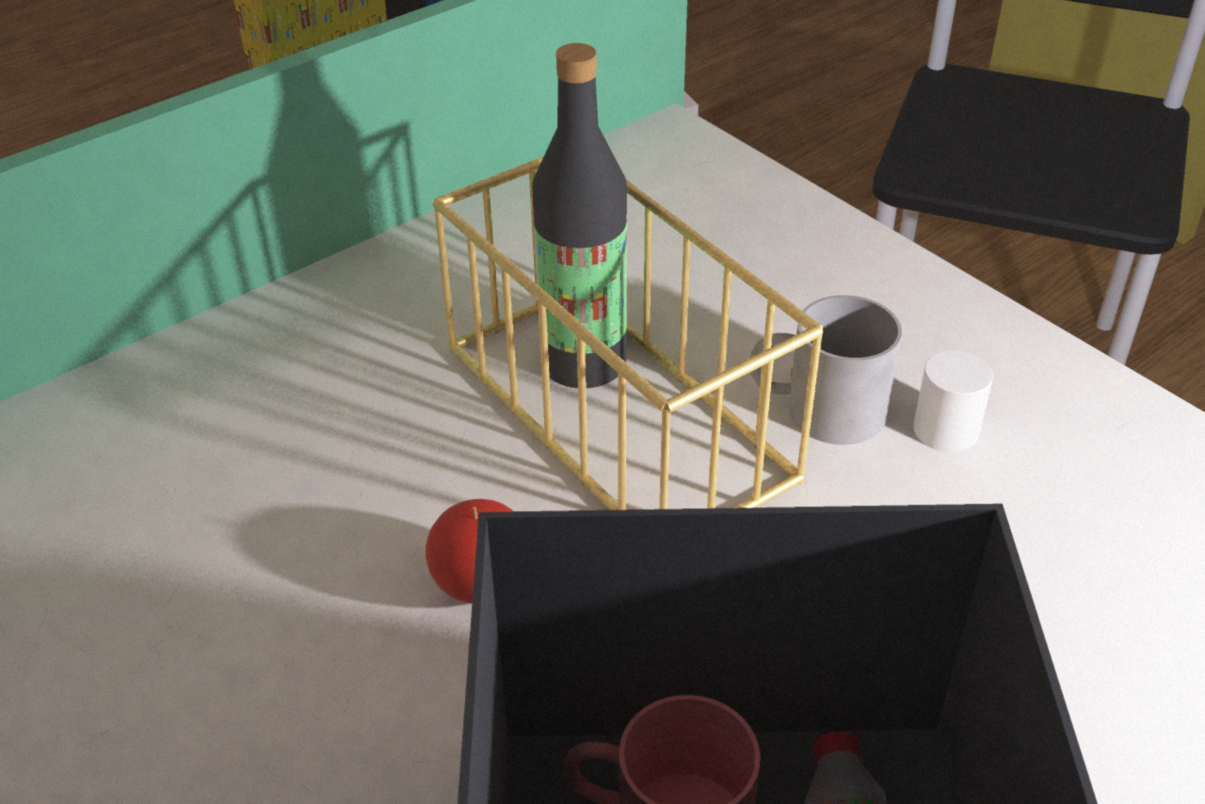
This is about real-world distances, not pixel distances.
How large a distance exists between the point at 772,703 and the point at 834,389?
0.294m

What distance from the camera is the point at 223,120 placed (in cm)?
117.6

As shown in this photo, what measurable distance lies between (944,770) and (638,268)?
589 millimetres

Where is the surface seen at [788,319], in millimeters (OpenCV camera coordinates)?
(171, -76, 1252)

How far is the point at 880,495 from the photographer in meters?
1.086

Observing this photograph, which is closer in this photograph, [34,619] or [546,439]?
[34,619]

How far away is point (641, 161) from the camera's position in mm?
1453

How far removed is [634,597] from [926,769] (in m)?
0.243

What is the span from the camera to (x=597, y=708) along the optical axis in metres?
0.899

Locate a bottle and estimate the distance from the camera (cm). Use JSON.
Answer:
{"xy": [581, 226], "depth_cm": 106.9}

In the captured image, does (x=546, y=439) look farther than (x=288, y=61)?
No

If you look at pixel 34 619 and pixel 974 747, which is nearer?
pixel 974 747

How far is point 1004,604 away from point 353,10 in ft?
3.954

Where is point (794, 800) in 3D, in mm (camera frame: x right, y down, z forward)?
(124, 259, 882)

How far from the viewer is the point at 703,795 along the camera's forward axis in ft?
2.888

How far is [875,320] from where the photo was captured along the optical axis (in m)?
1.130

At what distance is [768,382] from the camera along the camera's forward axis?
3.234 ft

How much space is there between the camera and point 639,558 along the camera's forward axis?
2.622ft
